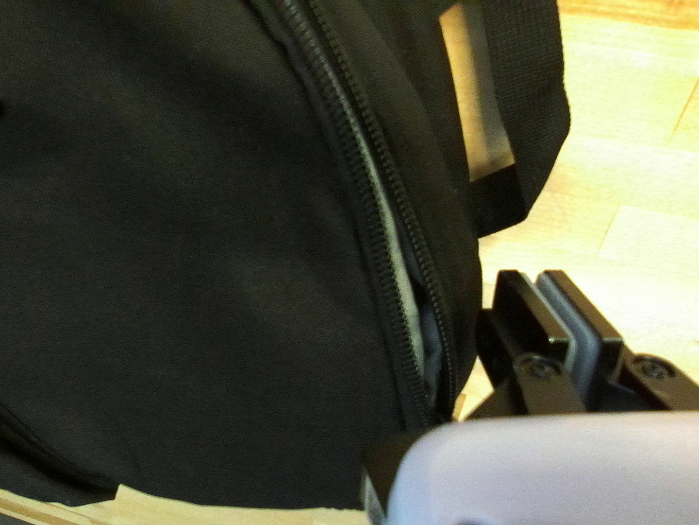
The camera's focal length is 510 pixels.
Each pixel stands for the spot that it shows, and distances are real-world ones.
Straight-line distance, point (483, 93) to point (219, 220): 5.1 inches.
Point (174, 96) lies at roughly 5.6 inches from the camera.
Comparing how far point (452, 445) and point (607, 111) are from the camera, the nearer is point (452, 445).
From the lens, point (221, 60) is about 5.2 inches away.
